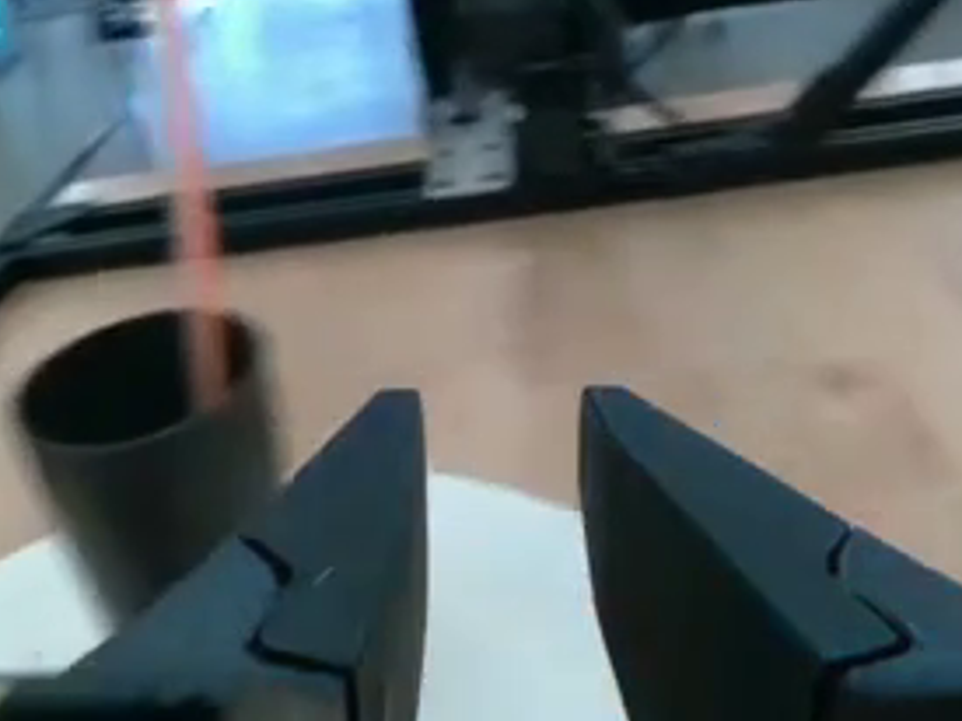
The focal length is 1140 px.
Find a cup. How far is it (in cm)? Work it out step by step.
Location: (145, 446)
Endpoints: (54, 505), (267, 399)
Size in the image = √((267 − 54)² + (505 − 399)²) = 238 px
Actual size ≈ 6.6 cm
Distance = focal length × actual size ÷ size in the image = 1140 × 6.6 ÷ 238 = 31.6 cm
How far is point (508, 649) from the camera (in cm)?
39.1
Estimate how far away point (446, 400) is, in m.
0.547
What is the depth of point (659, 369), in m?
0.540
